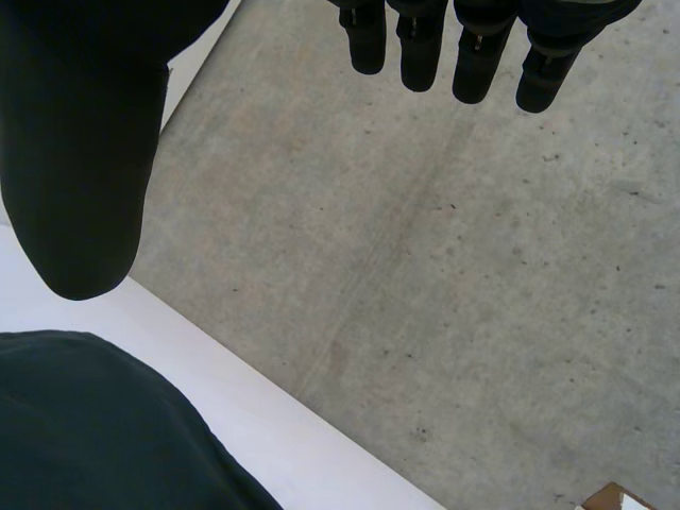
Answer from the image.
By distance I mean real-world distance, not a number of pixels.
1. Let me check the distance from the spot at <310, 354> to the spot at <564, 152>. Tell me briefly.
Around 54.7 cm.
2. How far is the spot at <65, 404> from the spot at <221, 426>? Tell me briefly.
Just about 22.7 cm.
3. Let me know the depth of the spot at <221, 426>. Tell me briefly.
Depth: 48.4 cm.
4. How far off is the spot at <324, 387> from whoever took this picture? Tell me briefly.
Somewhere near 72.0 cm.
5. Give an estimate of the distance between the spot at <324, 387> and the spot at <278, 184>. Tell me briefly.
~39.4 cm
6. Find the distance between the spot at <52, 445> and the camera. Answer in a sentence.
The spot at <52, 445> sits about 25.1 cm away.
